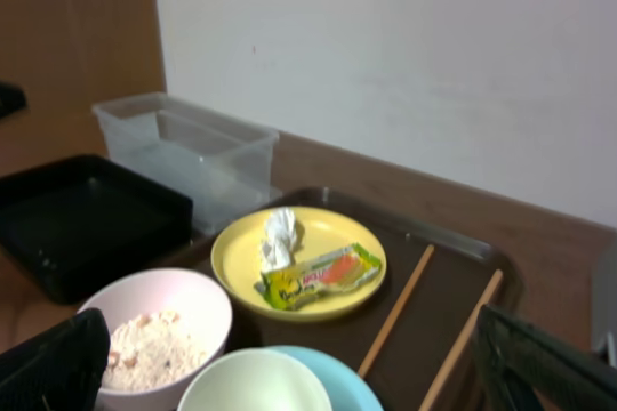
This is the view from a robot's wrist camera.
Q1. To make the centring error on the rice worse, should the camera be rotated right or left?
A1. right

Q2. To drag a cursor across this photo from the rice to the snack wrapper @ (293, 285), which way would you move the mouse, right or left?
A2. right

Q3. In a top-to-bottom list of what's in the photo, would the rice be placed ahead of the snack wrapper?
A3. no

